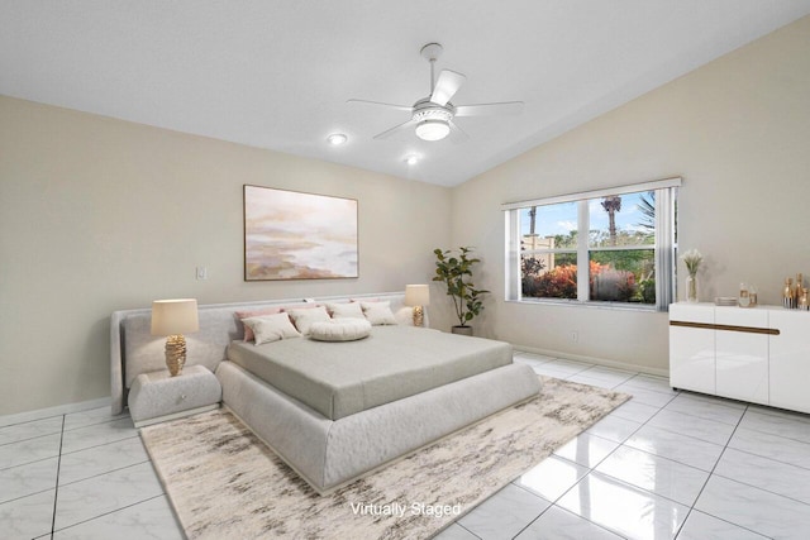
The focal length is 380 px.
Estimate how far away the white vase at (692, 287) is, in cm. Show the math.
Edge pixels: (691, 276), (691, 301)
Real size: about 26.3 cm
Size in pixels = 301 - 276 = 25 px
Distance from the camera = focal length * real size / size in pixels = 380 * 26.3 / 25 = 399.8 cm
